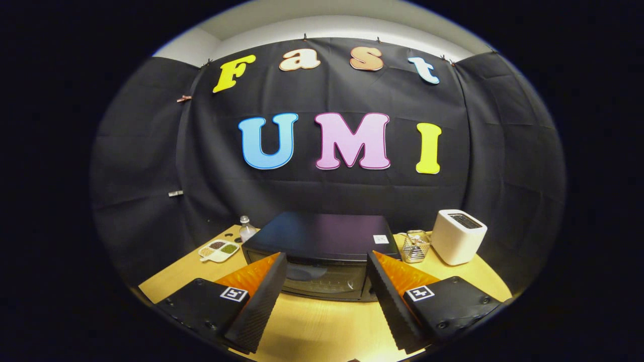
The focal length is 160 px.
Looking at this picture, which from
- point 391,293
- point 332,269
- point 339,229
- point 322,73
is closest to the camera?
point 391,293

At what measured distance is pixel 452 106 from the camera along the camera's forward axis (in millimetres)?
679

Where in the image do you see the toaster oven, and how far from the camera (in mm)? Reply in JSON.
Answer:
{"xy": [322, 252], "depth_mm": 290}

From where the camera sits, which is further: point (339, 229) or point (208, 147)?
point (208, 147)

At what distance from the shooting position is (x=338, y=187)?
0.778 metres

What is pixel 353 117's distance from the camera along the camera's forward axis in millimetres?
724

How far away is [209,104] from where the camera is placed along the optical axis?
28.33 inches

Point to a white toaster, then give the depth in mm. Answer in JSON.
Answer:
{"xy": [458, 236], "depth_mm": 363}

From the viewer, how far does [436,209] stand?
78.2cm

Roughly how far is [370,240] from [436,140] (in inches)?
30.36

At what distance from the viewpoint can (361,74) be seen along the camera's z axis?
0.677 meters

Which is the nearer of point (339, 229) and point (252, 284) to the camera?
point (252, 284)

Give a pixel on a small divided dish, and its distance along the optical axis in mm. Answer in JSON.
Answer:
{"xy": [220, 249], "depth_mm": 504}

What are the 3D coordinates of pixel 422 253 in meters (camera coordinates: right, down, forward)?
(0.319, 0.252, 0.443)

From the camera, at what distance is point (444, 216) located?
0.471m

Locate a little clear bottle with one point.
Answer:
[246, 228]

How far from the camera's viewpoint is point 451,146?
72.3 centimetres

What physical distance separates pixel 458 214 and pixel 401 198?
0.332m

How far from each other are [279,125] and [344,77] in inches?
18.18

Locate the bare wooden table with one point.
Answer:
(312, 326)

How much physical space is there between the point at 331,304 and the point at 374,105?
92.8 cm

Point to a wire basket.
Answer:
[416, 246]

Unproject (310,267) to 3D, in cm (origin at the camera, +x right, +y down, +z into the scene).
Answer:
(-3.1, 17.0, 27.3)
